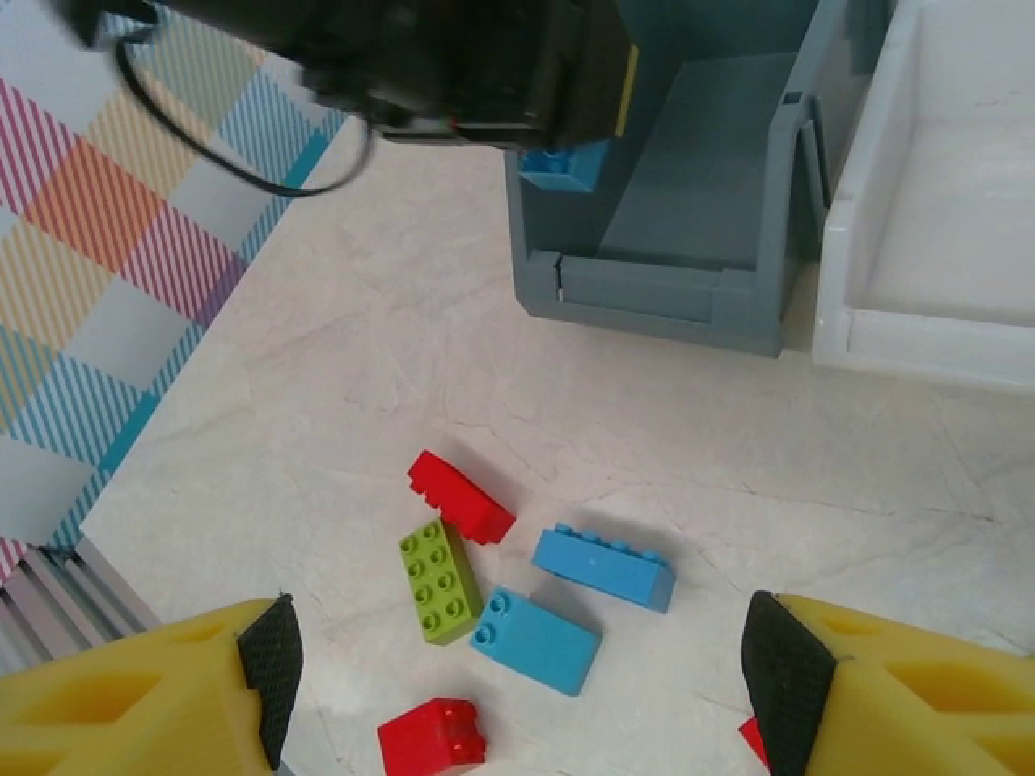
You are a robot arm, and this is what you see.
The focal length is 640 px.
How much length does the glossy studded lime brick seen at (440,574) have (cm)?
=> 6.5 cm
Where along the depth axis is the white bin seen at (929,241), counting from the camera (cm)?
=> 32.7 cm
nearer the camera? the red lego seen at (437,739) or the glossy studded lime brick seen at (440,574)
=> the red lego
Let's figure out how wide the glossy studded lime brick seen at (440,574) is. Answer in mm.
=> 34 mm
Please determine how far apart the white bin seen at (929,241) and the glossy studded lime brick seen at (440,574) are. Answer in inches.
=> 12.4 in
